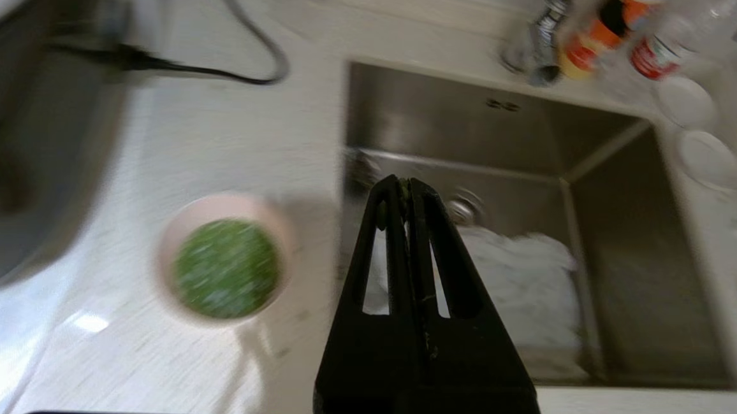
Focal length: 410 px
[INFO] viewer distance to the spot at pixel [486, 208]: 75cm
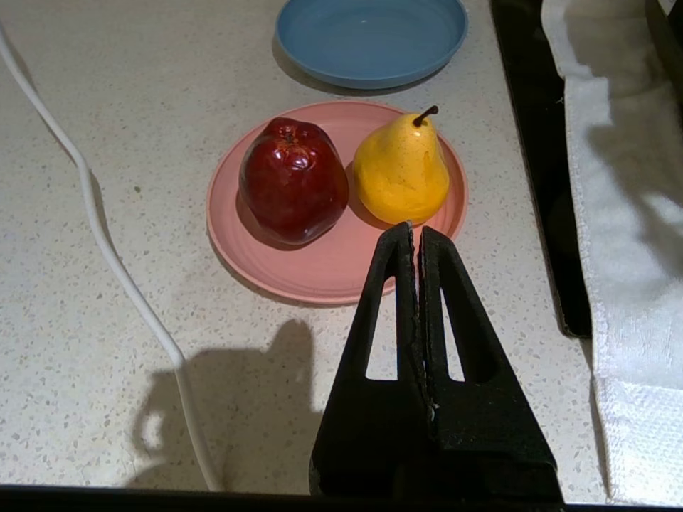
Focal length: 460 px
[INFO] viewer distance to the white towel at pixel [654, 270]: 32cm
